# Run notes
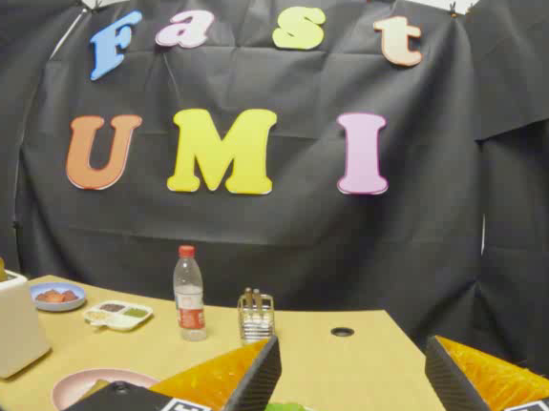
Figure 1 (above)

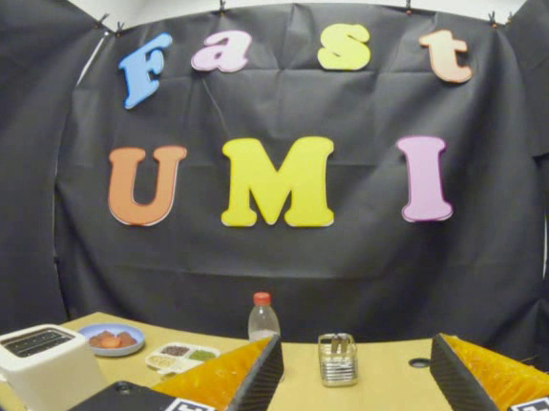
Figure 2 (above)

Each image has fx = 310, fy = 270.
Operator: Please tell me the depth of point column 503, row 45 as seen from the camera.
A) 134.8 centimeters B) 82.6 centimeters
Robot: B
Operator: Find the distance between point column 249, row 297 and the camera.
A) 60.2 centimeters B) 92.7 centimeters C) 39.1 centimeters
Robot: B
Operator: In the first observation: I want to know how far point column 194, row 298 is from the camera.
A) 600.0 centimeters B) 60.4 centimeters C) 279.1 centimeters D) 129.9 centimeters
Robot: B
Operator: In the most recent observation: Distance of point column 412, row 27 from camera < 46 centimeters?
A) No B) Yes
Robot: A
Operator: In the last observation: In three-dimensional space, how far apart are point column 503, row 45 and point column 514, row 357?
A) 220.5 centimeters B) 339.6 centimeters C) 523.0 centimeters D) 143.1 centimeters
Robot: D
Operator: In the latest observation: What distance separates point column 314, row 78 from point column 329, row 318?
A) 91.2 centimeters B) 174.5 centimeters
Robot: A
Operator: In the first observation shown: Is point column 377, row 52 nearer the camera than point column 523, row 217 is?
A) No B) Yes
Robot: A
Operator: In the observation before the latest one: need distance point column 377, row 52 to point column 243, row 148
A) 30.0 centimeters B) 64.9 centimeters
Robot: B
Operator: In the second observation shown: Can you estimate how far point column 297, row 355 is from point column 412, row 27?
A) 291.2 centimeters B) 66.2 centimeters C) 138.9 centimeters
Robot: C
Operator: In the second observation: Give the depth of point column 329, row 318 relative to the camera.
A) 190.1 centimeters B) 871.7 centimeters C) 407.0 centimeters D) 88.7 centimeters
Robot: D
